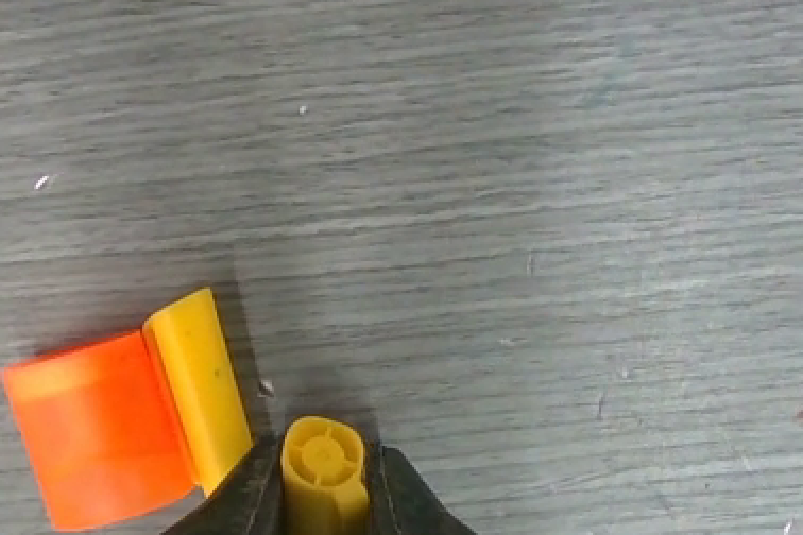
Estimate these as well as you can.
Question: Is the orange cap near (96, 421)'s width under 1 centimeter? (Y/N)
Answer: N

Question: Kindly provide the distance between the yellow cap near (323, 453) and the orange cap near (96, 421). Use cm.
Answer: approx. 4.1 centimeters

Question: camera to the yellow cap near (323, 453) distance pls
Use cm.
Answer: approx. 13.2 centimeters

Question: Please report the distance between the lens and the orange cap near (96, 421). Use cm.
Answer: approx. 14.4 centimeters

